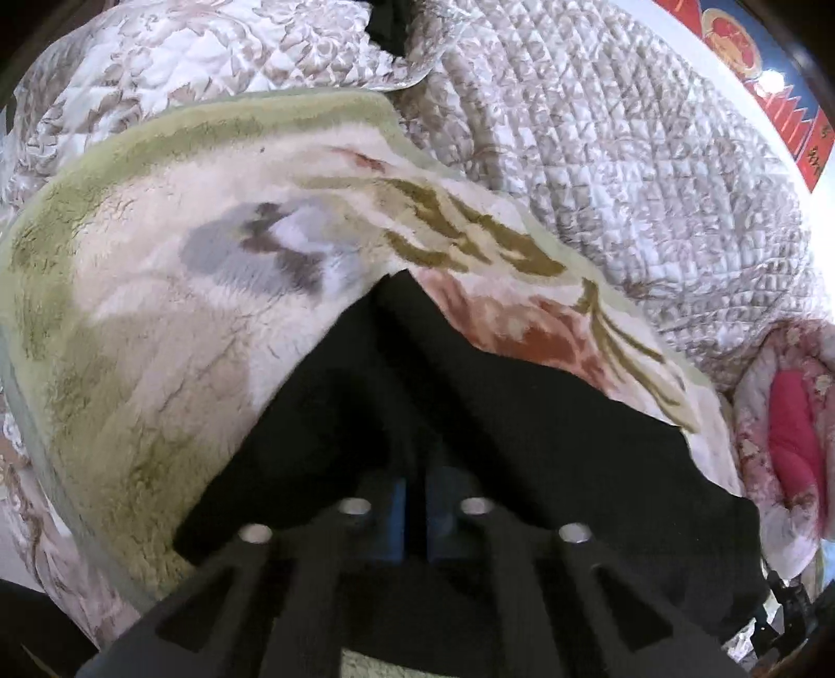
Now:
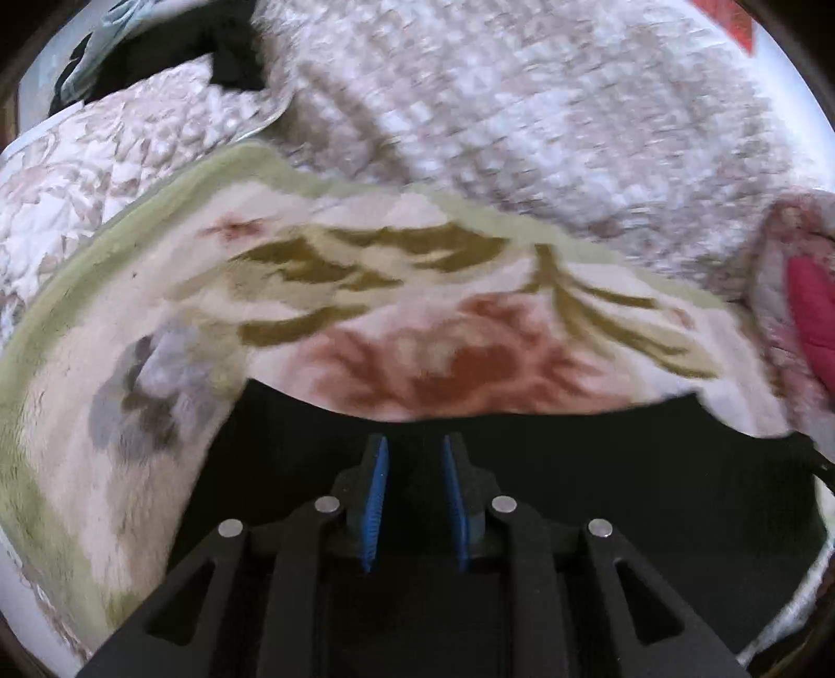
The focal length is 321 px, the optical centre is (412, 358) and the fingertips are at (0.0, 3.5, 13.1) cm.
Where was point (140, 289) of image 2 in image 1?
[261, 163]
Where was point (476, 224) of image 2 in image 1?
[543, 245]
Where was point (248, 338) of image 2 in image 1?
[391, 242]
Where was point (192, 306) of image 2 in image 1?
[337, 196]
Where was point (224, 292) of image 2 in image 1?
[369, 199]
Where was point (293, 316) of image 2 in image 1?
[418, 246]
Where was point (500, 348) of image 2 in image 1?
[560, 337]
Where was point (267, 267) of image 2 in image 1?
[406, 199]
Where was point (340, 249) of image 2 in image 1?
[455, 214]
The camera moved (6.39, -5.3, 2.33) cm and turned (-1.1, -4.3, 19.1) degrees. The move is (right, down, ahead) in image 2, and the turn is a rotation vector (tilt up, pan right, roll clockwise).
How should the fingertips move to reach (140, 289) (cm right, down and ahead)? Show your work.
Same point in image 1: (261, 163)
Lens distortion: too large to triangulate
Depth ≈ 16.4 cm
Right of the camera ≈ -19.5 cm
Down from the camera ≈ -5.0 cm
From the fingertips = (right, down, depth) - fingertips = (-19.5, -5.0, 16.4) - (0.0, 3.5, 13.1) = (-19.5, -8.5, 3.3) cm
Would closing now pinch that exact spot? no
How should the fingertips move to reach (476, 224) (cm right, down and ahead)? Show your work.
Same point in image 1: (543, 245)
Lens distortion: too large to triangulate
Depth ≈ 31.6 cm
Right of the camera ≈ 6.8 cm
Down from the camera ≈ -14.3 cm
From the fingertips = (right, down, depth) - fingertips = (6.8, -14.3, 31.6) - (0.0, 3.5, 13.1) = (6.8, -17.8, 18.5) cm
Would closing now pinch that exact spot? no
